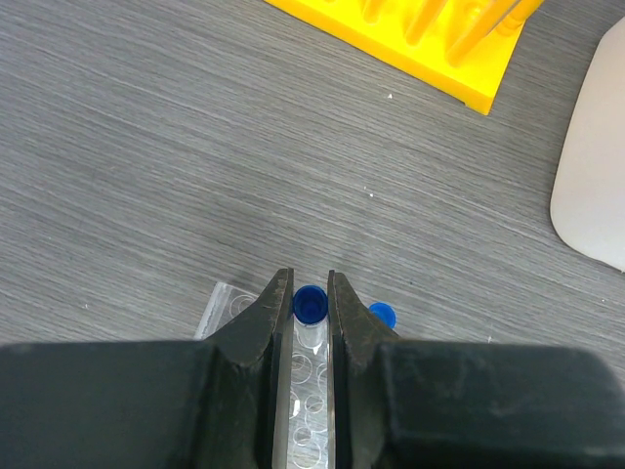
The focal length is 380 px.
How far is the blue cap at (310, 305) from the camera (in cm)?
13.0
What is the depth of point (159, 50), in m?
0.252
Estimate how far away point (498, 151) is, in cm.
26.6
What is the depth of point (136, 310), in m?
0.225
